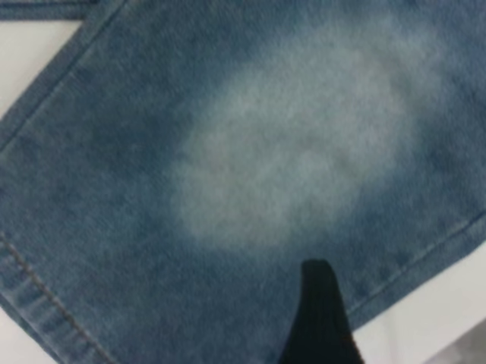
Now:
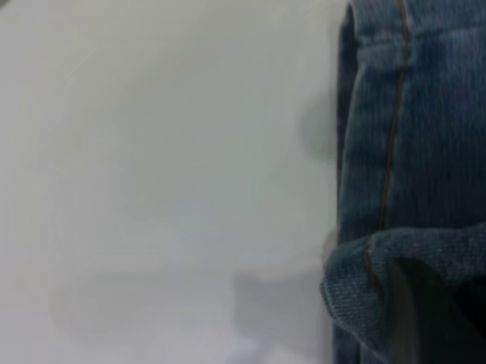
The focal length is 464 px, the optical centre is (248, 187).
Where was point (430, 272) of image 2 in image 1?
on the gripper
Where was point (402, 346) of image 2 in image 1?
on the gripper
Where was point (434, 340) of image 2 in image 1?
on the gripper
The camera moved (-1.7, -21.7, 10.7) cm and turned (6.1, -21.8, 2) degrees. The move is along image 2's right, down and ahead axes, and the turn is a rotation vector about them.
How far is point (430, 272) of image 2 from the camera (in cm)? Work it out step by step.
In image 1: it moves with the camera, so can't triangulate
Depth ~ 11.5 cm
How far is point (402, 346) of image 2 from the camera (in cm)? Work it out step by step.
In image 1: it moves with the camera, so can't triangulate
Depth ~ 11.1 cm
